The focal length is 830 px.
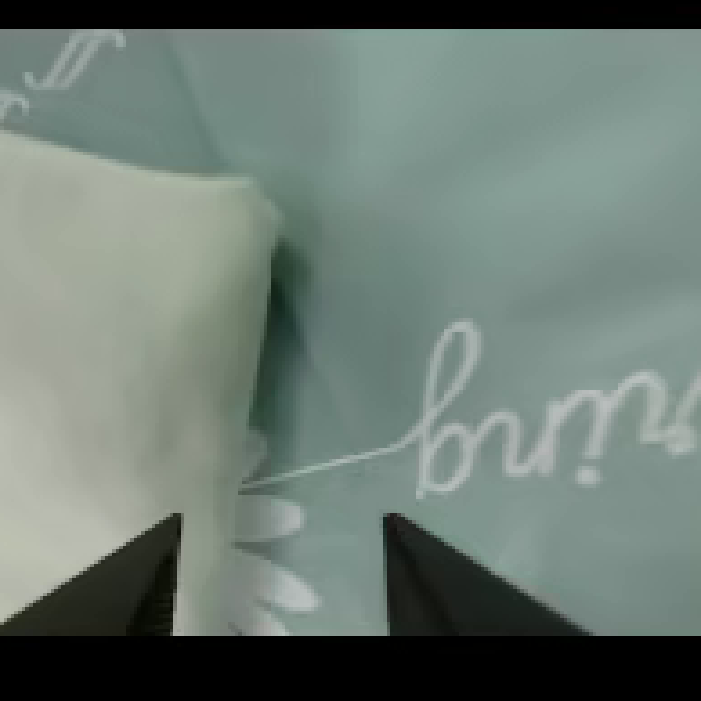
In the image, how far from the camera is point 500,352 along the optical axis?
0.597ft

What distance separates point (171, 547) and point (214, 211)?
0.248ft

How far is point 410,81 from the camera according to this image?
0.17m

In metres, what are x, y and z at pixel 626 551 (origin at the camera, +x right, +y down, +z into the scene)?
(0.059, 0.043, 0.184)

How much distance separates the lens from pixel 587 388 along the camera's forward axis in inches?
6.94

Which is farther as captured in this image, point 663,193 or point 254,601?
point 254,601

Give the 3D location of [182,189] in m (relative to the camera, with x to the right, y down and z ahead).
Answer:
(-0.039, -0.038, 0.192)

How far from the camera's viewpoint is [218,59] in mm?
188

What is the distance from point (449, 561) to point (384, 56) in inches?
4.04

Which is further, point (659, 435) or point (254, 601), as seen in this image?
point (254, 601)

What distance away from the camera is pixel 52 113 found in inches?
8.35

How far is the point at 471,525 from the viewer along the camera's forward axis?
199mm

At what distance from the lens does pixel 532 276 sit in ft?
0.57

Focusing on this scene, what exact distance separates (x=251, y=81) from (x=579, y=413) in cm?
10.2

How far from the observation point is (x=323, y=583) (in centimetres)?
22.4

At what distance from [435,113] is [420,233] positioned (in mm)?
25

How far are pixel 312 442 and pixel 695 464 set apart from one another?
0.09m

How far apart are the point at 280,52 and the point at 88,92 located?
56 mm

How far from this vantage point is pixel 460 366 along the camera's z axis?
18.7 cm

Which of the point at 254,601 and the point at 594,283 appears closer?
the point at 594,283

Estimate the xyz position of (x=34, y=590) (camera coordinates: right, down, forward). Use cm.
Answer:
(-9.8, 7.4, 24.7)
